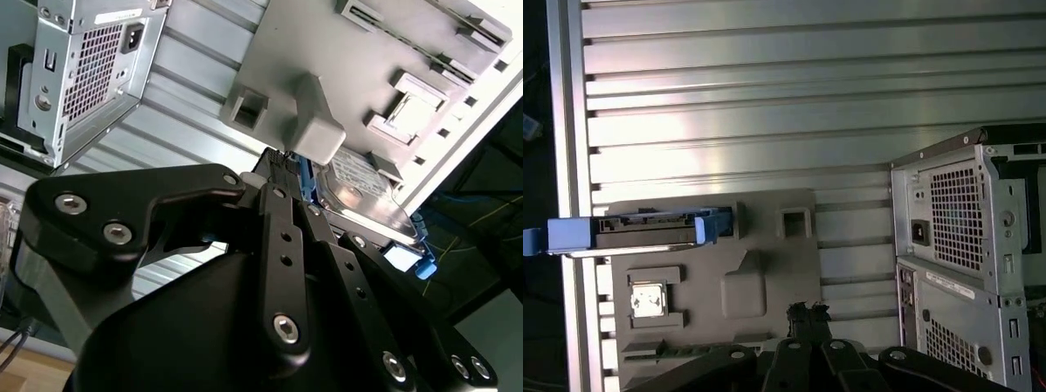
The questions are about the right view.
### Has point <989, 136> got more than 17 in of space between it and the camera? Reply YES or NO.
NO

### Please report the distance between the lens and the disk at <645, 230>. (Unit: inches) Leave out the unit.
8.5

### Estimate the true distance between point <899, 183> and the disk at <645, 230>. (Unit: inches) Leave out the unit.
10.3

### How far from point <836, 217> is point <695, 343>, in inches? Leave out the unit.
7.8

